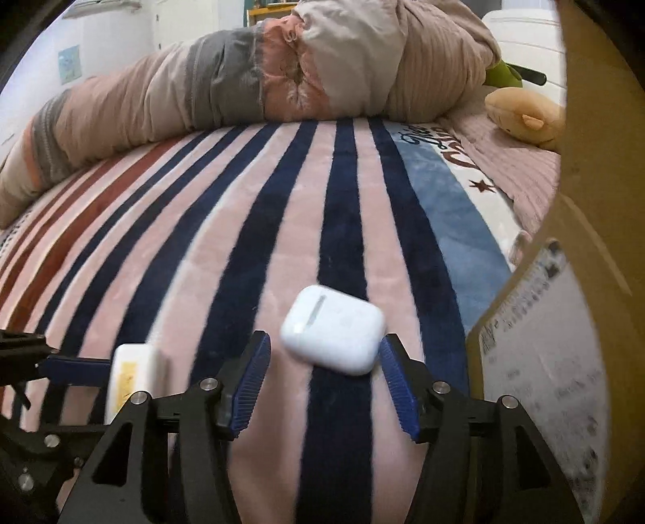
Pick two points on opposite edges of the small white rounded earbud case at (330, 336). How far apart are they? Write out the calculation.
Physical size ≈ 4.0 cm
Edges: (320, 365), (346, 294)
Size in pixels = √((346 - 320)² + (365 - 294)²) = 76 px
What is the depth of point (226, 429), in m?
0.060
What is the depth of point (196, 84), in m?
0.310
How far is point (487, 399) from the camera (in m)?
0.088
